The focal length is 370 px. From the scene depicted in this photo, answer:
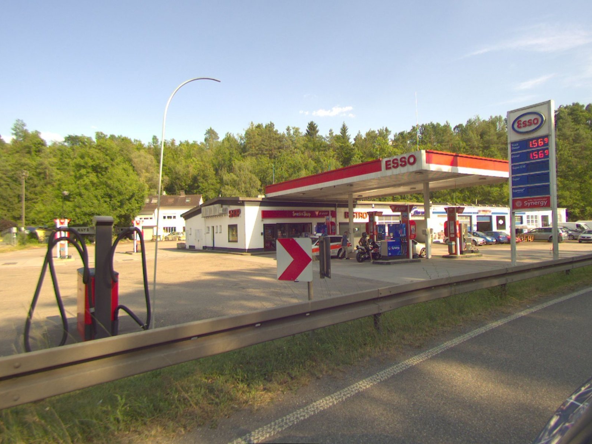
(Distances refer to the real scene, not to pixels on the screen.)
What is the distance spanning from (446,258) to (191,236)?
27.1 meters

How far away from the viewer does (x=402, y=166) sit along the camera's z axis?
1837 cm

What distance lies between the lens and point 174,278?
49.0 feet

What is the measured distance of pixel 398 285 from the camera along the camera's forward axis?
12.5 m

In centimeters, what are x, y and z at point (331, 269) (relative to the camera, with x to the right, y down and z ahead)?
(168, 215, 1747)

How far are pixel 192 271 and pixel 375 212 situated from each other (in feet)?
56.0

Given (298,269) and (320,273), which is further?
(298,269)

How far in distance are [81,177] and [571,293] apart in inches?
2486

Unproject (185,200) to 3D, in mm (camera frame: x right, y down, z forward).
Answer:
(-23357, -4351, 76493)

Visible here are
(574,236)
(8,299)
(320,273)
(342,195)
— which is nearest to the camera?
(8,299)

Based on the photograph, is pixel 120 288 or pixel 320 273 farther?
pixel 320 273

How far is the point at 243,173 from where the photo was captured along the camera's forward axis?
79.0 meters

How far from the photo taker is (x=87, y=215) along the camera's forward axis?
180 ft

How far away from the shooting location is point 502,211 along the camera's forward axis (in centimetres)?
5027

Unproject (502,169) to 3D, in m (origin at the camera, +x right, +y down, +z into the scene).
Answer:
(11.69, -2.85, 21.20)

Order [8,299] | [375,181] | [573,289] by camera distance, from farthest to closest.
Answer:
[375,181] → [8,299] → [573,289]

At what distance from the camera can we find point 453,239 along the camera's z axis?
24248 mm

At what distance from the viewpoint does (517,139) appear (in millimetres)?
16881

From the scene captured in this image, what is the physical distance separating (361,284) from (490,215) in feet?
141

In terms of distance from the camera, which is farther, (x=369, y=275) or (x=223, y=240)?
(x=223, y=240)

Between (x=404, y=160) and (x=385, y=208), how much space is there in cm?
1989

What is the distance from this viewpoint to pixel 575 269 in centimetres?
1153

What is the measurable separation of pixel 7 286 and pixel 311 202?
75.6 feet
